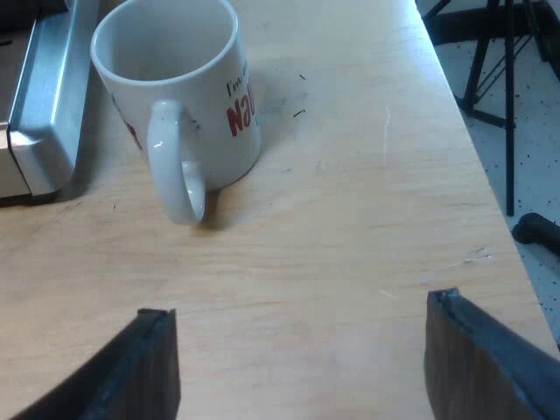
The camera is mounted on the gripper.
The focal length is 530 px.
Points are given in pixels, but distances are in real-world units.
Q: How far is point <335, 64> located from point <136, 136>? Round it. Answer in a sentence.
A: Going straight from point <335, 64> to point <136, 136> covers 17 centimeters.
Q: does point <441, 203> exceed 20 centimeters in distance from the camera
A: yes
Q: distance camera point <123, 84>
Round it. Answer in a sentence.
A: From where the picture was taken, point <123, 84> is about 28 centimeters away.
Q: Depth estimate for point <335, 64>, please. Round it. Answer in a sentence.
A: From the lens, point <335, 64> is about 41 centimeters away.
Q: Calculate the distance from point <289, 32> to point <259, 192>. Round it. Answer in a sentence.
A: The direct distance between point <289, 32> and point <259, 192> works out to 16 centimeters.
Q: Estimate how far point <441, 203> lies from point <516, 51> in the physical scene. Round it. Answer in a sentence.
A: Going straight from point <516, 51> to point <441, 203> covers 131 centimeters.
